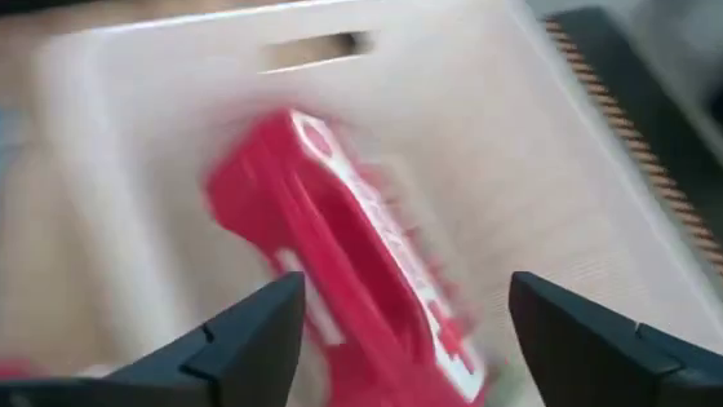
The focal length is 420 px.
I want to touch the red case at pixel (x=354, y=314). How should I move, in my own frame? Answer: 2.5cm left, 8.1cm down and 11.9cm forward
